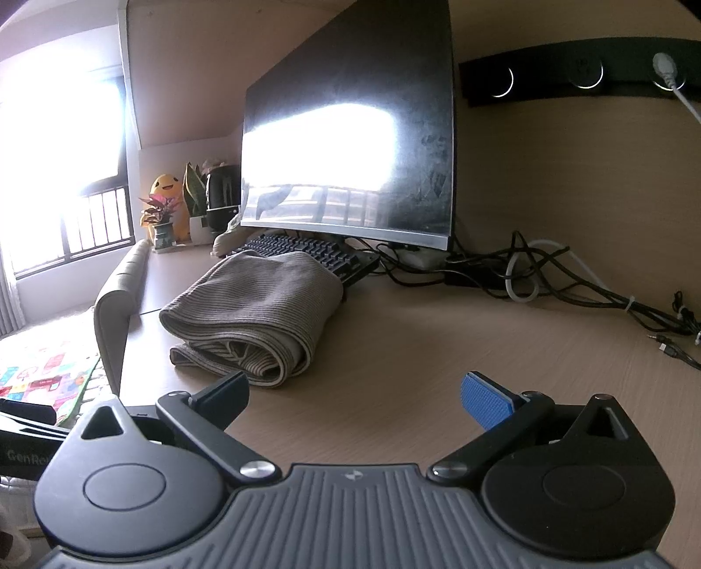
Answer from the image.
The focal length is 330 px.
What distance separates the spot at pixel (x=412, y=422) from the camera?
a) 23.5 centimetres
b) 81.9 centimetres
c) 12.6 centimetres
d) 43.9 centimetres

a)

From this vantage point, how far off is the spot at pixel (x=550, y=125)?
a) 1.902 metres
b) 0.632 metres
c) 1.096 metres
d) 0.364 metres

d)

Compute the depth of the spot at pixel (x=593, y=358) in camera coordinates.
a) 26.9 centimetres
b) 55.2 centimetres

a)

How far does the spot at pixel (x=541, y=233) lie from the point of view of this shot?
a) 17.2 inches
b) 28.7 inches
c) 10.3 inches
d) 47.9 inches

a)

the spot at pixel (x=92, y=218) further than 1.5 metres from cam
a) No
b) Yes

b)

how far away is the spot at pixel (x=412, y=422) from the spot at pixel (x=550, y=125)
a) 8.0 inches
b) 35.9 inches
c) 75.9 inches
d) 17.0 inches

d)

